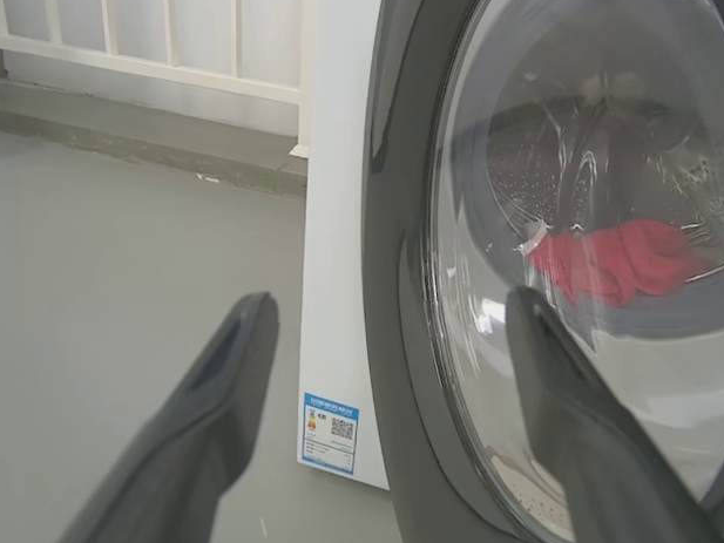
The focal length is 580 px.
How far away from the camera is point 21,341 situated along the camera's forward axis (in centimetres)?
90.3

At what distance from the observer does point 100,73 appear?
1600 mm

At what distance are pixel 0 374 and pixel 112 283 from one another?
25.5 centimetres

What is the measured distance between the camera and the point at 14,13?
5.078 ft

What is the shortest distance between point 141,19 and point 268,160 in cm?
49.3

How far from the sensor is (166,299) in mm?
1017

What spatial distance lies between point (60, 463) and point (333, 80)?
0.561 metres

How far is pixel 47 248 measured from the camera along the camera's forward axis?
1150 millimetres

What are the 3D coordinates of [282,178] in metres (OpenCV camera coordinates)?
(-0.185, -0.219, 1.378)

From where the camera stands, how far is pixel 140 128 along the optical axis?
1.503 meters

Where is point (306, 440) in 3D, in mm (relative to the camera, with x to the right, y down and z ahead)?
(-60, 192, 668)

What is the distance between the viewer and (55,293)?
101.8 centimetres

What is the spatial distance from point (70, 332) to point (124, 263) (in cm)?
21.4

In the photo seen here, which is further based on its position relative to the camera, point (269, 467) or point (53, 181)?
point (53, 181)

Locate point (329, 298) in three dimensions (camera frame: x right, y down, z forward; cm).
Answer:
(-3.0, 2.6, 56.3)

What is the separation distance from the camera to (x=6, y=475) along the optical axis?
0.691 metres

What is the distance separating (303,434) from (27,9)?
1.473 meters

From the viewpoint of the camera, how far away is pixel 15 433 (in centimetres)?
74.8

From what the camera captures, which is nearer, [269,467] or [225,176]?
[269,467]

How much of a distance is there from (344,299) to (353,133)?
16.4 cm
